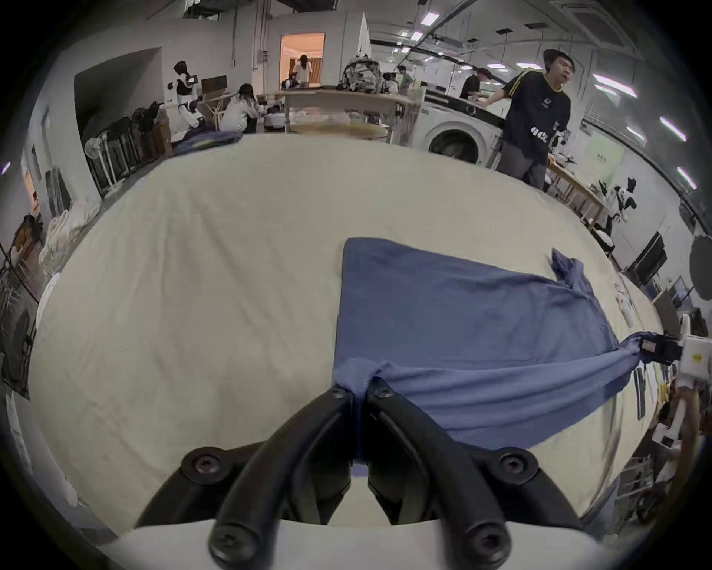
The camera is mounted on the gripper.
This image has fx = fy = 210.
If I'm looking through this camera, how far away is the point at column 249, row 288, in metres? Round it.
About 0.23m from the camera.
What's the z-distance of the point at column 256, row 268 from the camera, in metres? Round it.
0.25m from the camera.
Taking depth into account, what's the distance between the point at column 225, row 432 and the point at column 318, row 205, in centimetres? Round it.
It comes to 35cm.
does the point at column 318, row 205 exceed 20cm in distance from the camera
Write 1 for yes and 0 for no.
1
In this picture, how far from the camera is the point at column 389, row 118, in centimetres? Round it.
117cm from the camera.
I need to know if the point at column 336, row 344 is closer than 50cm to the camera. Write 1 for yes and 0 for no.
1
